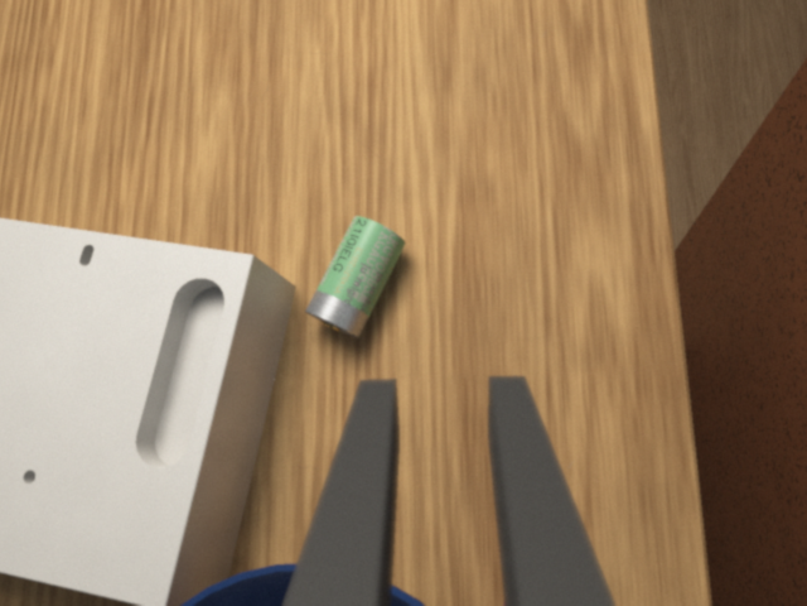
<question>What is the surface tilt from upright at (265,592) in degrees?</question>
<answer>27</answer>
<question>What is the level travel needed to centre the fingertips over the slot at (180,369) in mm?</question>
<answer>162</answer>
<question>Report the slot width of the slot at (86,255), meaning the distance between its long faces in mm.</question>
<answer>6</answer>
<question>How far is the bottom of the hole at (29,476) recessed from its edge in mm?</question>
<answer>6</answer>
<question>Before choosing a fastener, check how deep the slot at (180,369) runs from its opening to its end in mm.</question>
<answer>17</answer>
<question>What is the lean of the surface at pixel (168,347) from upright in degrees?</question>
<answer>0</answer>
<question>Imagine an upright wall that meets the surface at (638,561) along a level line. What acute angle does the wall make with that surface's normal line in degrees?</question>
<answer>0</answer>
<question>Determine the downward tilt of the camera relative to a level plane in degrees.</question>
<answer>73</answer>
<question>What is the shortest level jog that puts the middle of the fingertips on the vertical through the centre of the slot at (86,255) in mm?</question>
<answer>236</answer>
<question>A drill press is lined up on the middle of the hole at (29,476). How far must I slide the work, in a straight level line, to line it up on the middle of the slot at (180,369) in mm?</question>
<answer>89</answer>
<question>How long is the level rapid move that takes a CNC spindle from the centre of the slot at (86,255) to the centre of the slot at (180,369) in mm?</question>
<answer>84</answer>
